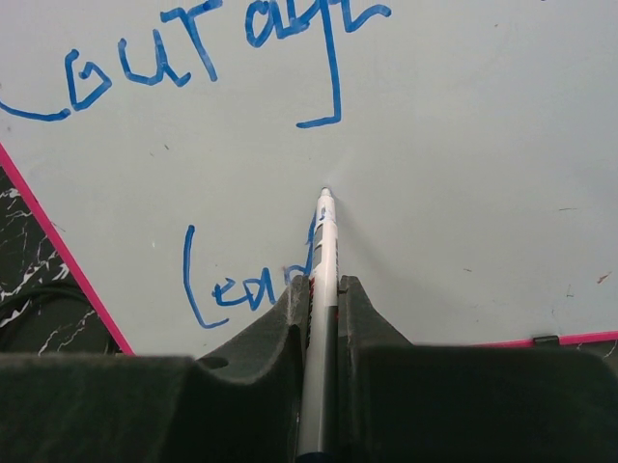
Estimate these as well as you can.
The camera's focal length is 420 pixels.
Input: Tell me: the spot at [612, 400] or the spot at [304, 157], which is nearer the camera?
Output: spot at [612, 400]
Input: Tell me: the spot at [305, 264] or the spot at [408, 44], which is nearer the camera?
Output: spot at [408, 44]
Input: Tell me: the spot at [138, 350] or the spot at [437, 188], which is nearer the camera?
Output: spot at [437, 188]
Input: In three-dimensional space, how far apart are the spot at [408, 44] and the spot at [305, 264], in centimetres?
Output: 11.5
